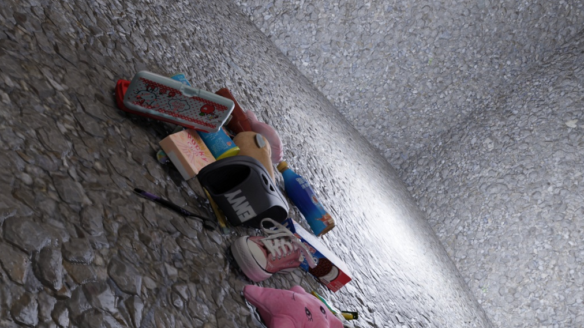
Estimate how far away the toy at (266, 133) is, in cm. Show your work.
Edges: (248, 109), (280, 161)
Real span parallel to the image plane ≈ 16.3 cm
Span in the image = √((280 − 248)² + (161 − 109)²) = 61 px
Focal length ≈ 530 px
Distance from the camera = focal length × real span ÷ span in the image = 530 × 16.3 ÷ 61 = 141.6 cm
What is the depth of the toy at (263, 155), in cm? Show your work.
Edges: (234, 136), (288, 208)
Real span parallel to the image plane ≈ 20.0 cm
Span in the image = √((288 − 234)² + (208 − 136)²) = 90 px
Distance from the camera = focal length × real span ÷ span in the image = 530 × 20.0 ÷ 90 = 117.8 cm
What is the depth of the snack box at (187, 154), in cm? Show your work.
Edges: (166, 136), (195, 176)
Real span parallel to the image plane ≈ 9.3 cm
Span in the image = √((195 − 166)² + (176 − 136)²) = 49 px
Distance from the camera = focal length × real span ÷ span in the image = 530 × 9.3 ÷ 49 = 100.6 cm
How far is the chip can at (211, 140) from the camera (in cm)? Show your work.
Edges: (170, 76), (230, 156)
Real span parallel to the image plane ≈ 21.1 cm
Span in the image = √((230 − 170)² + (156 − 76)²) = 100 px
Distance from the camera = focal length × real span ÷ span in the image = 530 × 21.1 ÷ 100 = 111.8 cm
